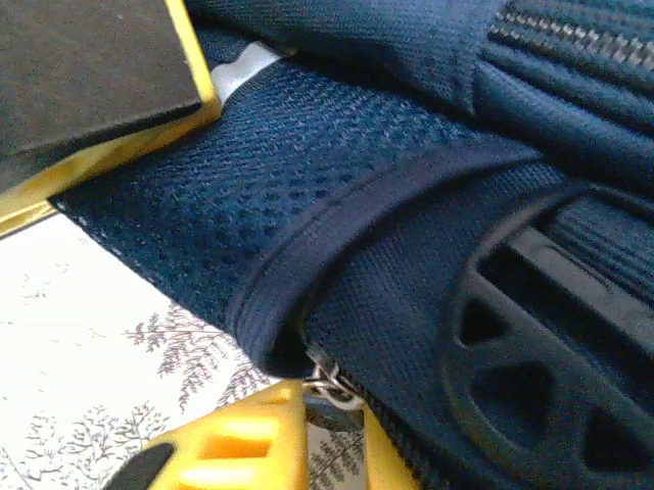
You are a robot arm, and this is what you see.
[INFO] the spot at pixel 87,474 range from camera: 11 cm
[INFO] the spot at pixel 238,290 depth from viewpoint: 5 cm
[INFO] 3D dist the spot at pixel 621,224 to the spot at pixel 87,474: 14 cm
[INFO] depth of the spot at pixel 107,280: 16 cm
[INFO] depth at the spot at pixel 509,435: 4 cm
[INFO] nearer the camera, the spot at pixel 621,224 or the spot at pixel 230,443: the spot at pixel 621,224
